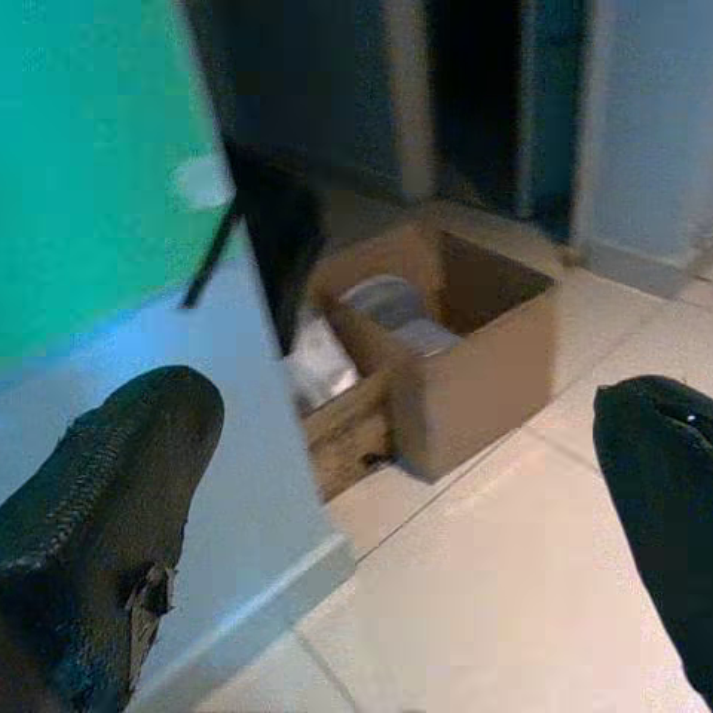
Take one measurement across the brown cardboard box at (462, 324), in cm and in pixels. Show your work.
True span ≈ 33.2 cm
Edges: (372, 373), (550, 278)
Span in the image = sqrt((550 - 372)^2 + (373 - 278)^2) = 202 px
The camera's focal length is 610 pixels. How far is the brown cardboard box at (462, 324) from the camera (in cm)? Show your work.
Depth = focal length * true span / span in the image = 610 * 33.2 / 202 = 100.3 cm
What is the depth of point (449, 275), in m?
1.230
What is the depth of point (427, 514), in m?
0.991
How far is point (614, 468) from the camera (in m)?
0.099
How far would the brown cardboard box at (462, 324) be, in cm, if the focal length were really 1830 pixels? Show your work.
Depth = focal length * true span / span in the image = 1830 * 33.2 / 202 = 300.8 cm
